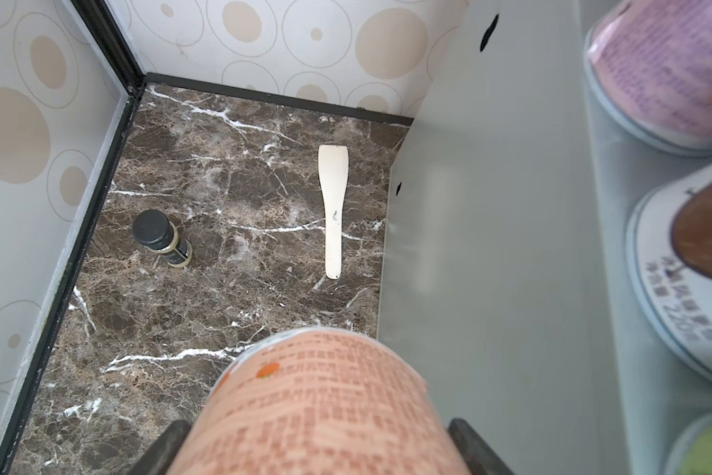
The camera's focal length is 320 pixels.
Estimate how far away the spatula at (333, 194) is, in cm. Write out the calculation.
Real span ≈ 21.1 cm
Endpoints: (333, 145), (333, 278)
Span in pixels = 278 − 145 = 133 px
Depth = focal length × real span / span in pixels = 320 × 21.1 / 133 = 50.8 cm
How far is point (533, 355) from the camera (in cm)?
14.3
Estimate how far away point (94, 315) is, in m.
0.433
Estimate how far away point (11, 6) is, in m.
0.371
